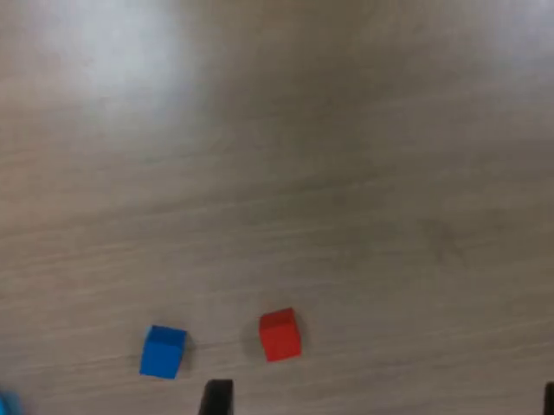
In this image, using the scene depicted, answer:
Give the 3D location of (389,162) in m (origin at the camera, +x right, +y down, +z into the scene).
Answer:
(0.080, -0.033, 0.373)

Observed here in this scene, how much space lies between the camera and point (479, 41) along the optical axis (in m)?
0.358

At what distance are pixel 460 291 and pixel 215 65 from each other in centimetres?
23.9

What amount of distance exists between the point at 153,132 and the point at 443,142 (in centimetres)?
20.2

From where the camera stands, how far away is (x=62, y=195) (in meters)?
0.376

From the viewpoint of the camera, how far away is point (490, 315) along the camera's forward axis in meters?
0.396

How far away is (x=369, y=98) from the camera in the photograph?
365 mm

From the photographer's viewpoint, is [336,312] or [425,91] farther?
[336,312]

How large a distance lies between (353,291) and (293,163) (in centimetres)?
10.5

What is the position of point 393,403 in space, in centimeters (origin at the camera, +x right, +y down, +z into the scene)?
(9.0, 14.9, 40.8)

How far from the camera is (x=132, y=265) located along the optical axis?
38.6 centimetres

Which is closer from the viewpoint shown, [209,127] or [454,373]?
[209,127]

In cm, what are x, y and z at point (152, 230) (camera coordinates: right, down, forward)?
(-8.9, 1.5, 38.1)

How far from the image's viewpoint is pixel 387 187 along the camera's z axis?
37.7 cm

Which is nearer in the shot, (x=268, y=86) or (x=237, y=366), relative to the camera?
(x=268, y=86)

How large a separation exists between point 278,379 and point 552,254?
221 millimetres

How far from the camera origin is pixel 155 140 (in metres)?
0.369

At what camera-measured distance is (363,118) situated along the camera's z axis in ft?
1.204

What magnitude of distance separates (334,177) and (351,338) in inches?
4.84

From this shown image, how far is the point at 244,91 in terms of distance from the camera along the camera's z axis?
36.3 cm

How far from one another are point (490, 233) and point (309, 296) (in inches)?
5.44
